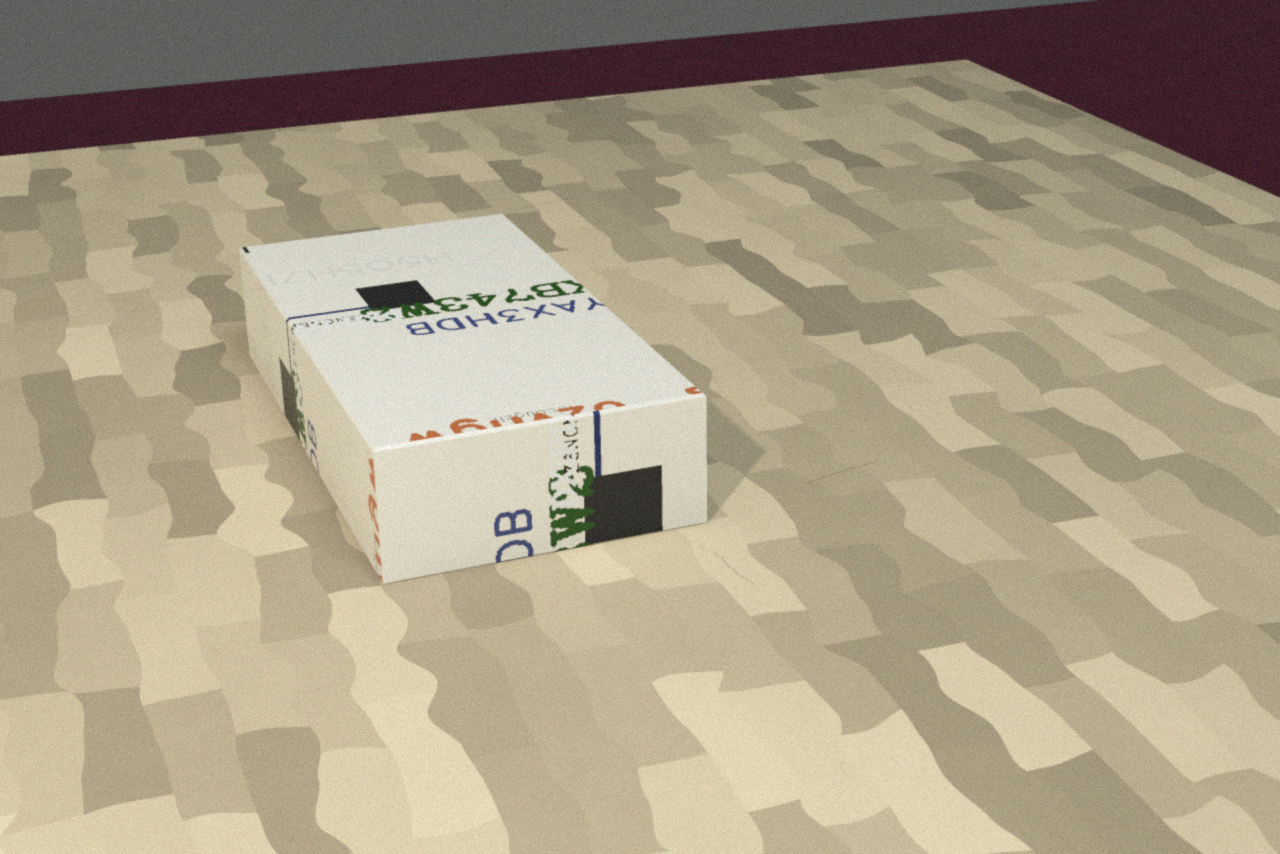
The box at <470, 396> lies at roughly 50.4 centimetres from the camera.
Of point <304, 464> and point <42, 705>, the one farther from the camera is point <304, 464>.
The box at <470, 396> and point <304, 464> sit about 7.7 centimetres from each other.
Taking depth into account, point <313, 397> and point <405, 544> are 7.1 centimetres apart.
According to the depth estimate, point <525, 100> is 479.6 centimetres from the camera.
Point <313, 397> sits 53.8 centimetres from the camera.
